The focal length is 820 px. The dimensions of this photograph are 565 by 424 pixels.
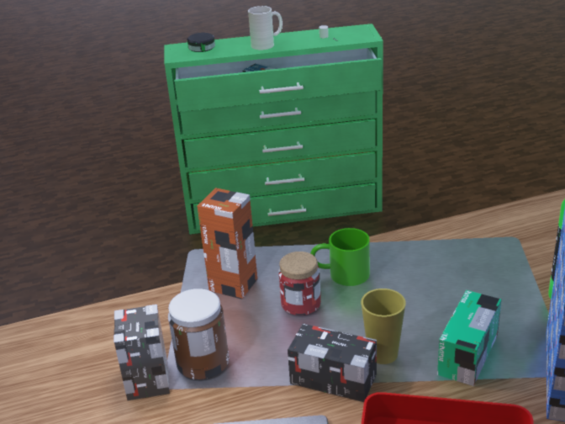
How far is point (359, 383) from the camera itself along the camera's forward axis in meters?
1.252

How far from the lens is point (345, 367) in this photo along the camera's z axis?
4.083ft

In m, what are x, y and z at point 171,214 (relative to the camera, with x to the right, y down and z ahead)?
(-0.399, 0.008, 2.921)

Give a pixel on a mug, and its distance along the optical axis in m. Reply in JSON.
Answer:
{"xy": [345, 261], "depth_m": 1.489}

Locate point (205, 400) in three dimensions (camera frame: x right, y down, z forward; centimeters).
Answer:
(-12.2, 29.8, 129.7)

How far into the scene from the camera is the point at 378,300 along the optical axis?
133.7 centimetres

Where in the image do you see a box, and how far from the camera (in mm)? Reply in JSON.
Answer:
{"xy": [228, 242], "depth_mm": 1443}

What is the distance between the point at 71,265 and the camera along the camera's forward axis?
269.2cm

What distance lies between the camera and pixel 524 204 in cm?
171.5

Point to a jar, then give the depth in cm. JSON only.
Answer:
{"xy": [198, 334], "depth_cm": 127.7}

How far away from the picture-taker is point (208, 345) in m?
1.294

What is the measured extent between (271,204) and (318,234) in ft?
0.609

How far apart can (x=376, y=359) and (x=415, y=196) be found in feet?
5.516

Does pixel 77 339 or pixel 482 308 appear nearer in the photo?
pixel 482 308

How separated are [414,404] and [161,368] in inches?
15.46

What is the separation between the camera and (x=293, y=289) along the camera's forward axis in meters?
1.420

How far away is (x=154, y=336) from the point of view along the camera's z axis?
1.244 metres

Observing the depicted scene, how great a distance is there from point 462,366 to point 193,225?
165.8cm

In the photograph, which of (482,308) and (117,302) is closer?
(482,308)
